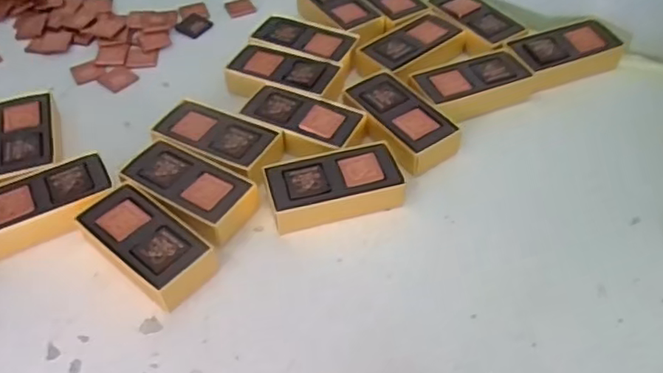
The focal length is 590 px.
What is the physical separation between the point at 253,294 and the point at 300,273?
4.1cm

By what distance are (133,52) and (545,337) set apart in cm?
53.3

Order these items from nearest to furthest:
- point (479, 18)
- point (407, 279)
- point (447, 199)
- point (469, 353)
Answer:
1. point (469, 353)
2. point (407, 279)
3. point (447, 199)
4. point (479, 18)

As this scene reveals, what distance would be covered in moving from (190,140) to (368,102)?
172 mm

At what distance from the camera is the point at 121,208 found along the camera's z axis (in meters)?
0.49

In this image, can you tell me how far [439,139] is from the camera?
54.0cm

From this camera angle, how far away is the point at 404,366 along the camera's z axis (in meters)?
0.43

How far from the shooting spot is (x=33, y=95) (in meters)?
0.59

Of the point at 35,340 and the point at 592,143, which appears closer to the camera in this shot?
the point at 35,340

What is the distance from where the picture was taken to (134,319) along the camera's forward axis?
1.490 feet

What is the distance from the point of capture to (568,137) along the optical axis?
55.4 cm

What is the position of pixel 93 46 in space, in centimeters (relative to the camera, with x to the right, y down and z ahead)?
(-28.0, -16.4, 69.6)

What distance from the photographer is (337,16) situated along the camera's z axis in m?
0.68

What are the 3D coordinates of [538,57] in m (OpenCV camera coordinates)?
(0.214, -0.134, 0.611)

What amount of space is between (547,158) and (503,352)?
0.666 feet

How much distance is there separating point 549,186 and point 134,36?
49.4 centimetres

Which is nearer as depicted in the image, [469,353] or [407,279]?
[469,353]

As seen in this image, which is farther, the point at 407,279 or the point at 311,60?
the point at 311,60

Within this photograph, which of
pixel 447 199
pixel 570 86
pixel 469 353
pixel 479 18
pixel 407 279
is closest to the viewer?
pixel 469 353

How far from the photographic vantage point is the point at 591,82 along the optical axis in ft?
1.90

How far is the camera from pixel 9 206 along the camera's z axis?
1.625ft

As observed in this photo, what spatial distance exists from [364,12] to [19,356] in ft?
1.60

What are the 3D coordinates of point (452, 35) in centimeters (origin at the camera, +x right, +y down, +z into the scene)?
(13.3, -16.6, 64.9)
